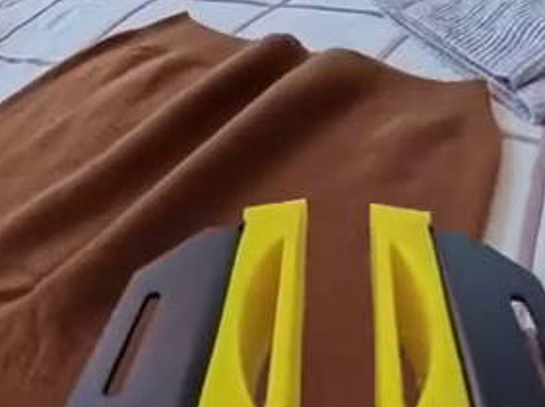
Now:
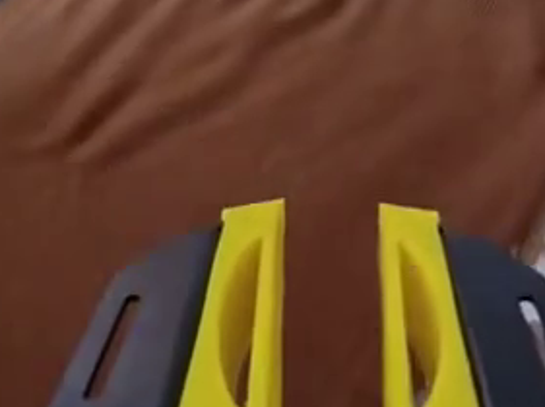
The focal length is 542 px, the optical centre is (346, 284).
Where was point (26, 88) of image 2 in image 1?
[17, 206]
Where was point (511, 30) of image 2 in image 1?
[470, 134]
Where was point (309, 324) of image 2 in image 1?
out of view
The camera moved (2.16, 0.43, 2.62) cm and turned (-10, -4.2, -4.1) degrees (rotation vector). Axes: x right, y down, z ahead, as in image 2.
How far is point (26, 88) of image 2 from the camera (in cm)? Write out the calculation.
Match in image 1: (17, 206)
Lens distortion: too large to triangulate
Depth by eye ≈ 39.1 cm
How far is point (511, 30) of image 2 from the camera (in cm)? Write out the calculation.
Match in image 1: (470, 134)
Lens distortion: too large to triangulate
Depth by eye ≈ 38.7 cm
